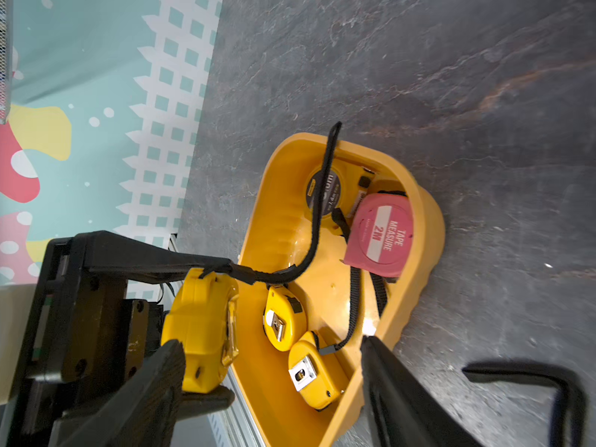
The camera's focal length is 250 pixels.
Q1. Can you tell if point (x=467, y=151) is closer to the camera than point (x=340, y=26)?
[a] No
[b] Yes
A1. [b]

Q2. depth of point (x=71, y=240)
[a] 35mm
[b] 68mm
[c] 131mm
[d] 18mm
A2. [c]

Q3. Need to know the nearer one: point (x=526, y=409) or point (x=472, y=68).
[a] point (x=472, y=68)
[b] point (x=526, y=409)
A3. [b]

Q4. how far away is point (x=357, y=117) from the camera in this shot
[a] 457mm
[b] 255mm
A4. [b]

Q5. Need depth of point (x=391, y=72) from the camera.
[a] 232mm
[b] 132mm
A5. [a]

